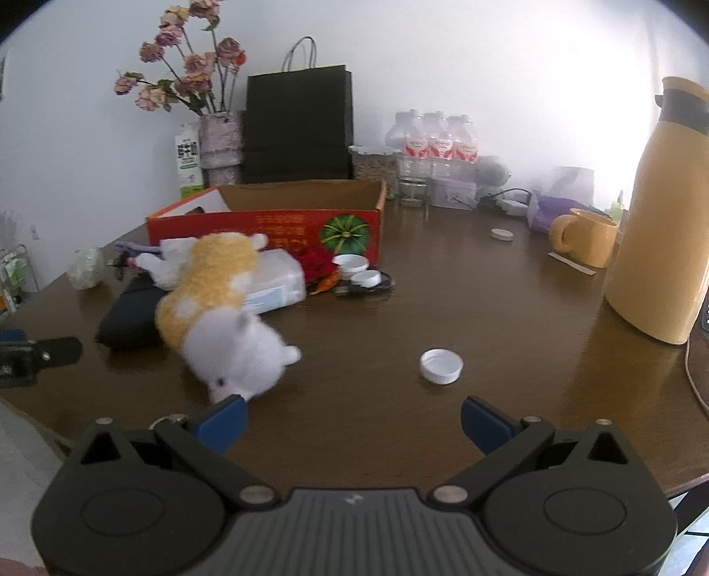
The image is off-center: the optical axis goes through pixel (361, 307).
pos of the white packet relative to cam, x right, y down, z forward, in inches (-2.8, -1.4, 11.7)
